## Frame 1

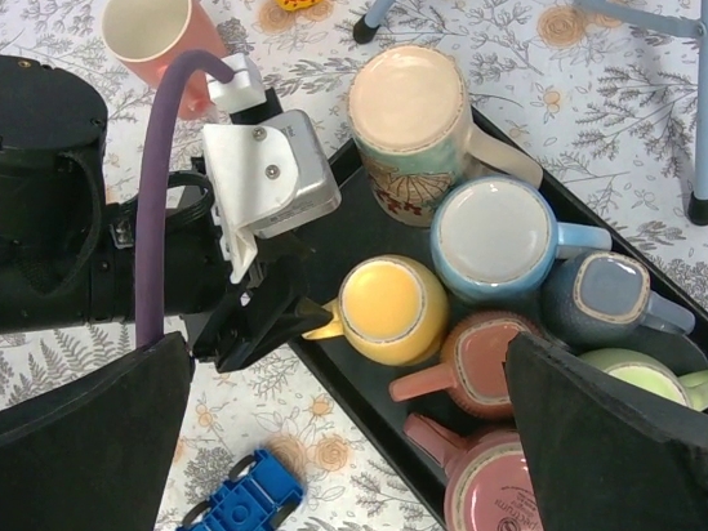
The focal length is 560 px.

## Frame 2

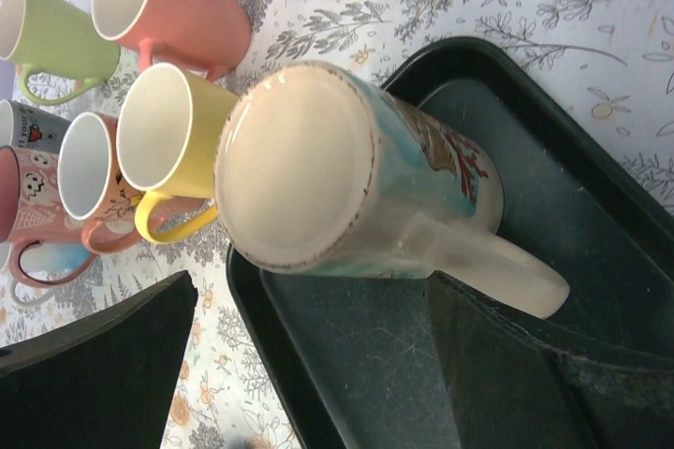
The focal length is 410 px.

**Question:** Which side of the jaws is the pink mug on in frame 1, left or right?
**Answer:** left

